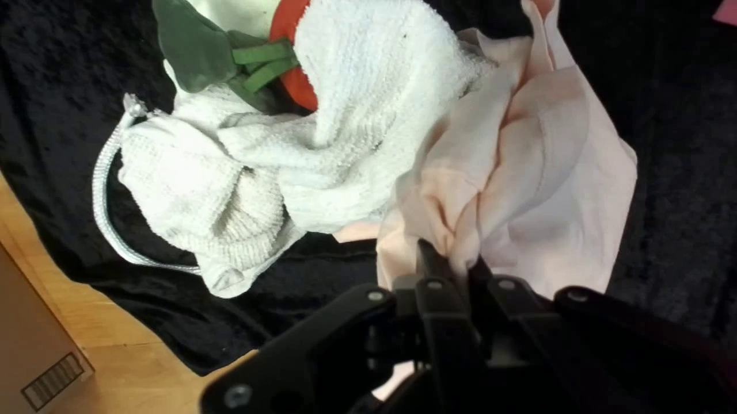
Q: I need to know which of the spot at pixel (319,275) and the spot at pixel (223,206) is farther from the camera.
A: the spot at pixel (319,275)
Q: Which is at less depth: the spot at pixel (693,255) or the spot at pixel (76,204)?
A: the spot at pixel (693,255)
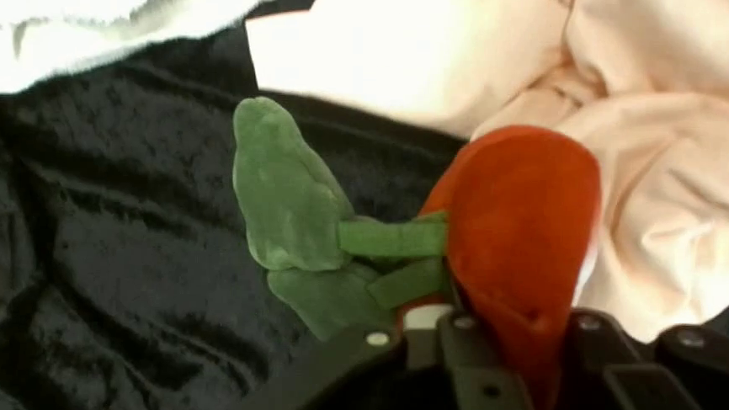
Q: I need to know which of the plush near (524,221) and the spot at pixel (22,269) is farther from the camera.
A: the spot at pixel (22,269)
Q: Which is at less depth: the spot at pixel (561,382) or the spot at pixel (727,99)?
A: the spot at pixel (561,382)
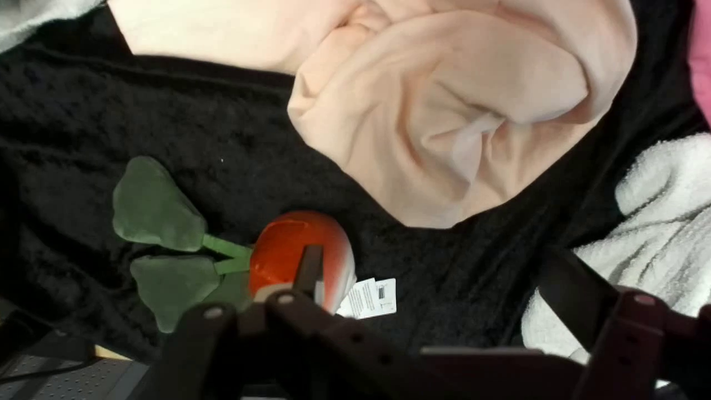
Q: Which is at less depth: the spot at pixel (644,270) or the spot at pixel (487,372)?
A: the spot at pixel (487,372)
